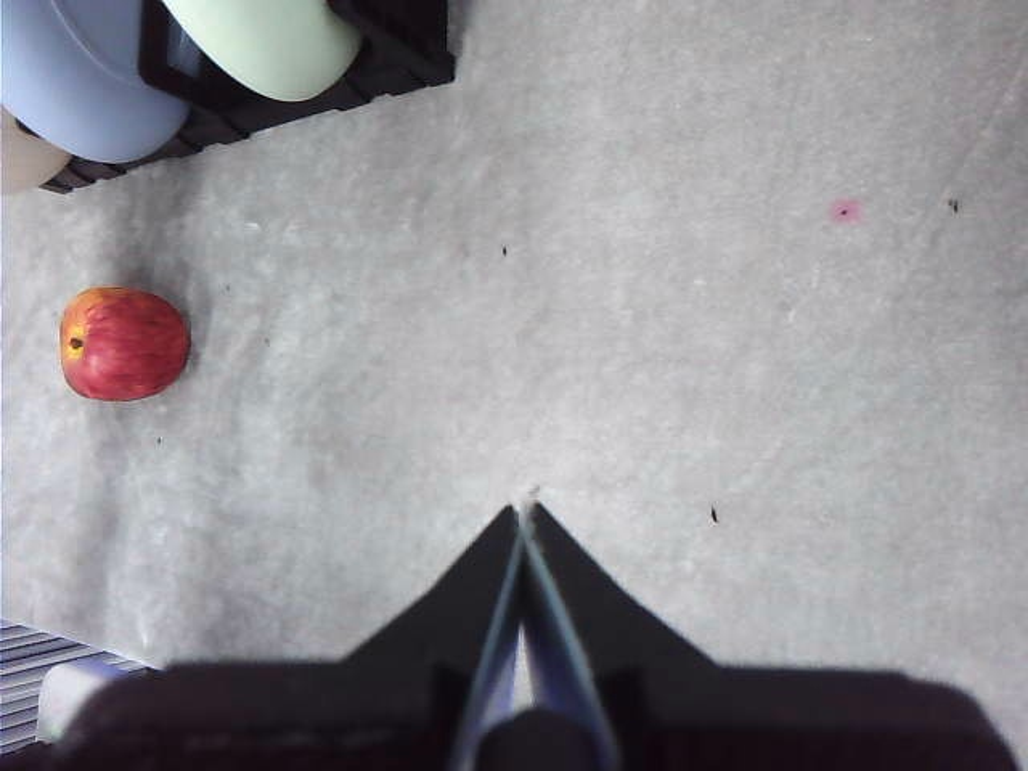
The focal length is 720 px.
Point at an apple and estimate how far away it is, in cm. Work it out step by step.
Pixel: (122, 336)
Edges: (124, 288), (124, 400)
Size in pixels = 400 - 288 = 112 px
True size ~ 7.1 cm
Distance from the camera = focal length * true size / size in pixels = 720 * 7.1 / 112 = 45.6 cm
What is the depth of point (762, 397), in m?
0.301
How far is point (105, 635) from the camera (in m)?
0.528
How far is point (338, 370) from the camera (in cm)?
42.3
